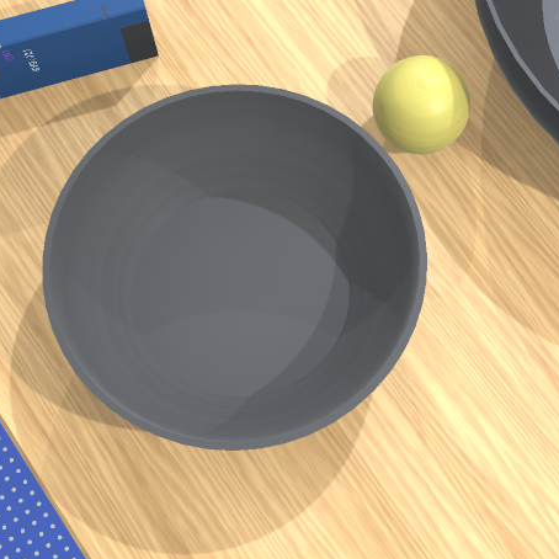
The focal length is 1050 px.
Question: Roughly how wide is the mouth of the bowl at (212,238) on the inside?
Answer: about 14.5 cm

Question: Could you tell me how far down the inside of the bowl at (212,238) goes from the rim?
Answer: about 4.5 cm

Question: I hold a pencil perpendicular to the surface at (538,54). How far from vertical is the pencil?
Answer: about 32 deg

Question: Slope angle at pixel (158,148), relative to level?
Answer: about 61 deg

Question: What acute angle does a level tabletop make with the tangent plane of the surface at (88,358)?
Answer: about 70 deg

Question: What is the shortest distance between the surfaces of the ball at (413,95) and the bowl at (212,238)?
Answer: about 2.1 cm

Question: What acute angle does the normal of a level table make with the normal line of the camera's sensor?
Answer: about 18 deg

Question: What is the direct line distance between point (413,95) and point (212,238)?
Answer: about 10.6 cm

